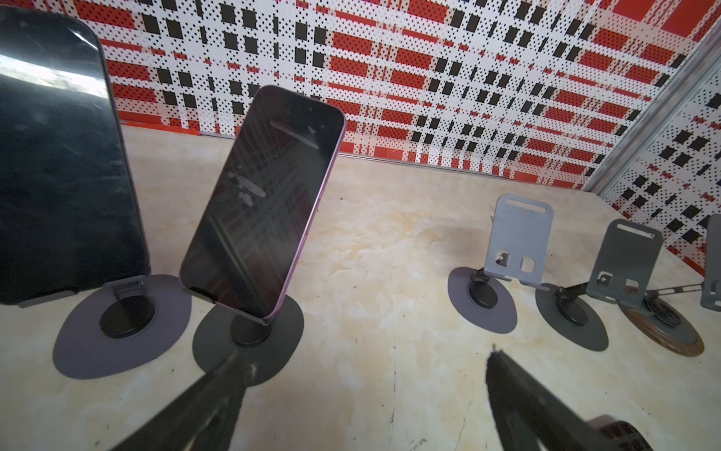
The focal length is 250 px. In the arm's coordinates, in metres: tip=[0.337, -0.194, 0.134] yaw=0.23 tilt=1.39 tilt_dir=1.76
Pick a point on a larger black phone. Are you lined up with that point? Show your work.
Larger black phone: pixel (66, 176)
Spot straight below the gripper: below the image
Gap right in the image ≈ -0.175 m
Gap up in the image ≈ 0.092 m
Image right, in the arm's axes = (cos(yaw), sin(yaw)) = (cos(0.23), sin(0.23)) = (0.974, 0.228)
Image up, in the arm's axes = (-sin(yaw), cos(yaw)) = (-0.228, 0.974)
Move = gap right × image right + gap up × image up = -0.175 × (0.974, 0.228) + 0.092 × (-0.228, 0.974) = (-0.191, 0.050) m
Target = tip + move = (0.337, -0.194) + (-0.191, 0.050) = (0.146, -0.144) m
Distance to move = √((-0.191)² + 0.050²) = 0.197 m
Lined up (within 0.02 m)? 0.197 ≥ 0.02, so no
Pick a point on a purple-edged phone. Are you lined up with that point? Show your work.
Purple-edged phone: pixel (265, 203)
Spot straight below the gripper: below the image
Gap right in the image ≈ -0.066 m
Gap up in the image ≈ 0.105 m
Image right, in the arm's axes = (cos(yaw), sin(yaw)) = (cos(0.23), sin(0.23)) = (0.974, 0.228)
Image up, in the arm's axes = (-sin(yaw), cos(yaw)) = (-0.228, 0.974)
Move = gap right × image right + gap up × image up = -0.066 × (0.974, 0.228) + 0.105 × (-0.228, 0.974) = (-0.088, 0.087) m
Target = tip + move = (0.337, -0.194) + (-0.088, 0.087) = (0.249, -0.107) m
Distance to move = √((-0.088)² + 0.087²) = 0.124 m
Lined up (within 0.02 m)? 0.124 ≥ 0.02, so no
